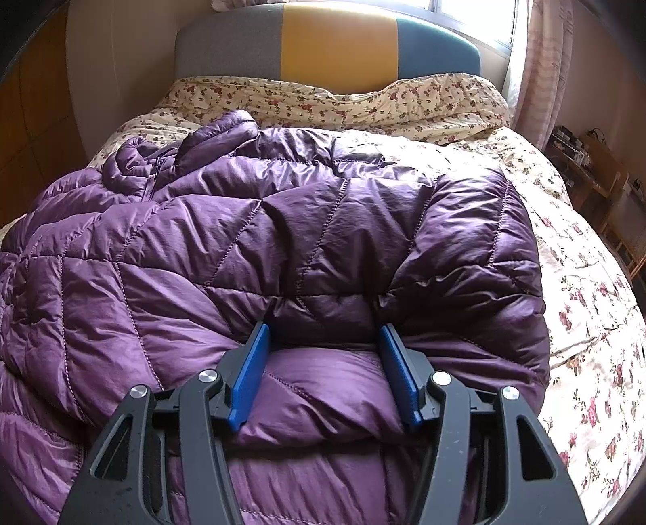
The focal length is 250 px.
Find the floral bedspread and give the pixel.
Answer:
(586, 283)

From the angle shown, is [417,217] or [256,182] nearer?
[417,217]

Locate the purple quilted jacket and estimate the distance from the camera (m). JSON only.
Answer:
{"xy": [283, 226], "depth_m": 0.118}

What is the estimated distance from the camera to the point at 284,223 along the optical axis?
0.388 ft

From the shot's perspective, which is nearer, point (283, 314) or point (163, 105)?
point (283, 314)

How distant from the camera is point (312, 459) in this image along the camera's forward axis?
0.067 m

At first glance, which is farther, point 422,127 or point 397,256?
point 422,127

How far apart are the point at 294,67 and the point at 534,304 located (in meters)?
0.786

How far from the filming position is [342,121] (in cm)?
61.5

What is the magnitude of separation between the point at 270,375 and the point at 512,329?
101 mm

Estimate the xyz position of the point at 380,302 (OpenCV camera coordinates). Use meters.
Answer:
(0.027, 0.014, 0.110)

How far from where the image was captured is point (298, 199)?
0.125 metres

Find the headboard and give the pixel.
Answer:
(327, 40)

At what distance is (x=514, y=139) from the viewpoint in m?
0.531

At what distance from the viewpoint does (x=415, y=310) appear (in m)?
0.105

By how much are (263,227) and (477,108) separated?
0.905 m

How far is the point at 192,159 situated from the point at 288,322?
5.91 inches

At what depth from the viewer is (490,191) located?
0.347 feet

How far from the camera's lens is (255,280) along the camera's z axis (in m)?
0.113

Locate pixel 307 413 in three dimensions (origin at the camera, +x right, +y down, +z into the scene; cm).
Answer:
(-0.5, 4.7, 7.3)
